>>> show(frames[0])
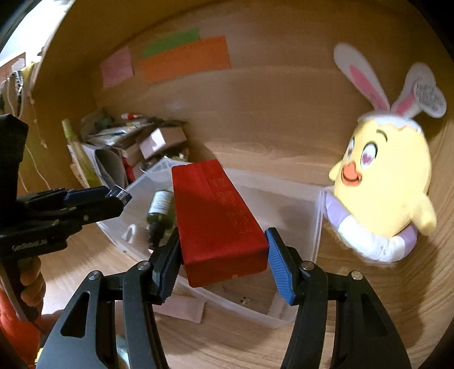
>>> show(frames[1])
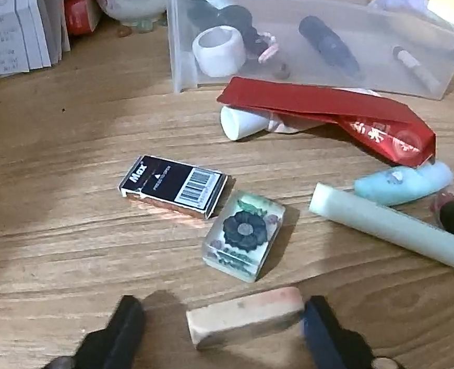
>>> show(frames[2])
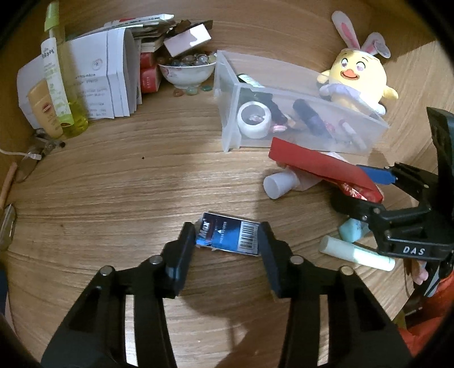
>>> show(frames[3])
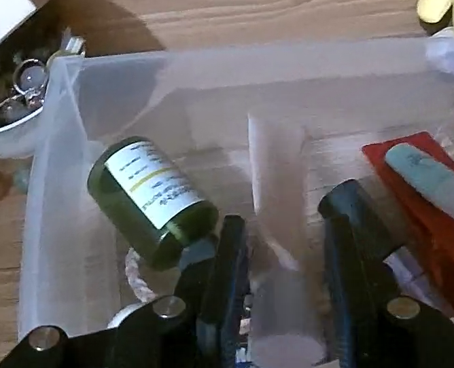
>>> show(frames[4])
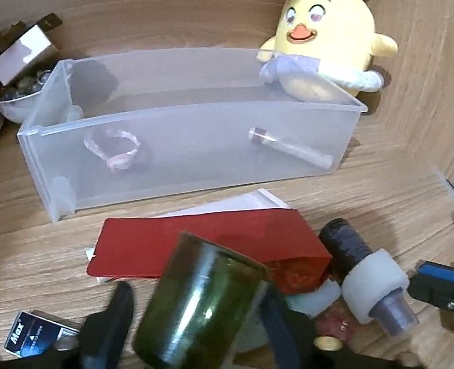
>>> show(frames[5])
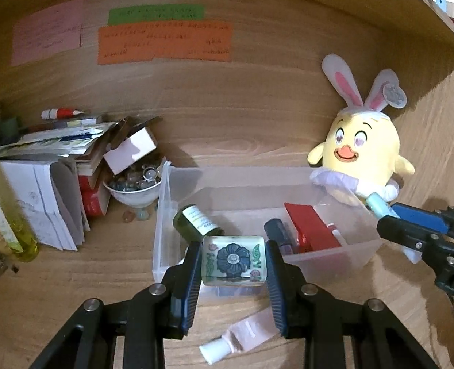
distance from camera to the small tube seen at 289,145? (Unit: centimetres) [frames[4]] 22.2
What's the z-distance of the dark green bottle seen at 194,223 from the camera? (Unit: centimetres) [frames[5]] 24.7
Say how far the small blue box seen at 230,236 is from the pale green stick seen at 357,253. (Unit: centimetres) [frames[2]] 11.7
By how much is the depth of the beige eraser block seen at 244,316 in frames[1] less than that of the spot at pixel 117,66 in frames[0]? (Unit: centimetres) 20.6
